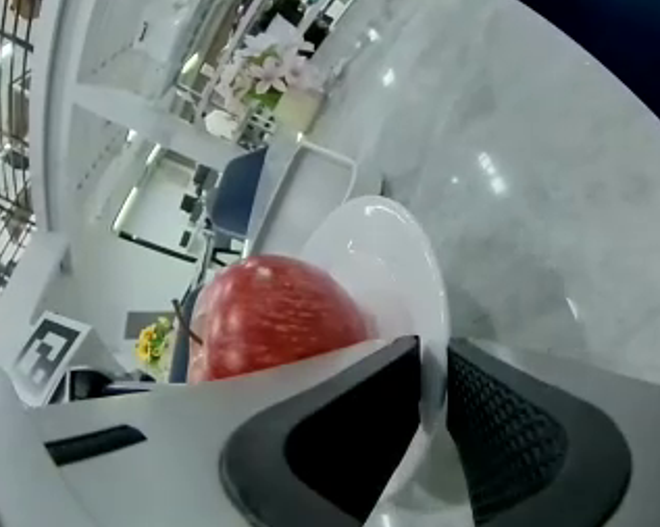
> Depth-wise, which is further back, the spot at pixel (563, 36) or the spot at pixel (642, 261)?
spot at pixel (563, 36)
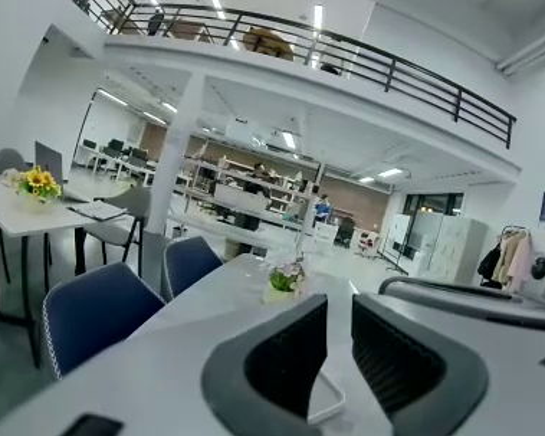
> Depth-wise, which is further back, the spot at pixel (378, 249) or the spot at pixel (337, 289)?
spot at pixel (378, 249)
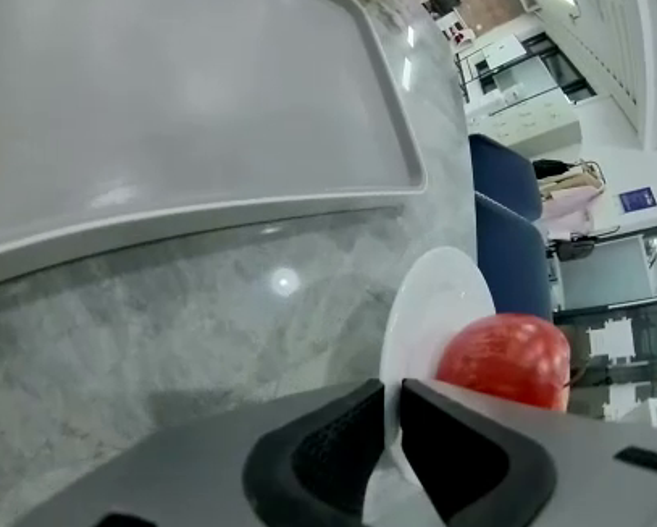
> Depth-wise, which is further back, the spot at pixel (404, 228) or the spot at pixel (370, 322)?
spot at pixel (404, 228)
